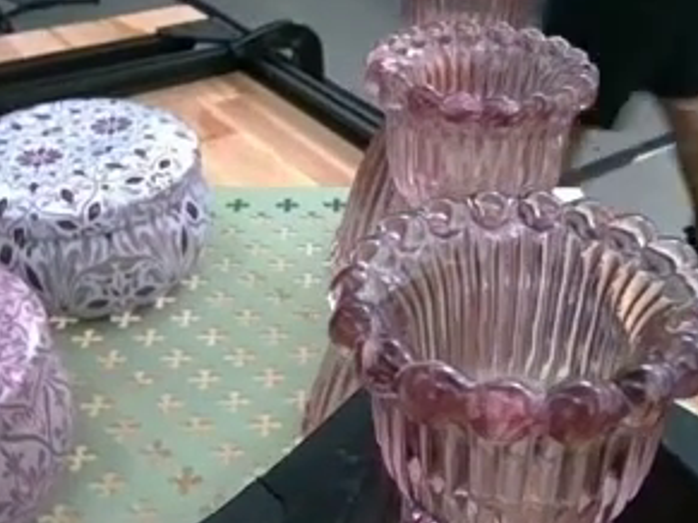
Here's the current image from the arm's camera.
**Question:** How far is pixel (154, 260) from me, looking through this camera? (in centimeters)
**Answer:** About 20.6 centimeters

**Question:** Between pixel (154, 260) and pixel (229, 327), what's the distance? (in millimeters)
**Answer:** About 25 millimeters

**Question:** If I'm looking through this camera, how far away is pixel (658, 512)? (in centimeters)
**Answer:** About 8.1 centimeters

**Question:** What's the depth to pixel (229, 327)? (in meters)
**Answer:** About 0.211 meters

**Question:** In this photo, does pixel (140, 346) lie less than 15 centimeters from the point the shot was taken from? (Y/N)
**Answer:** N

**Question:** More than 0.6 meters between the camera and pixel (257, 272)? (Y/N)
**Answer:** N

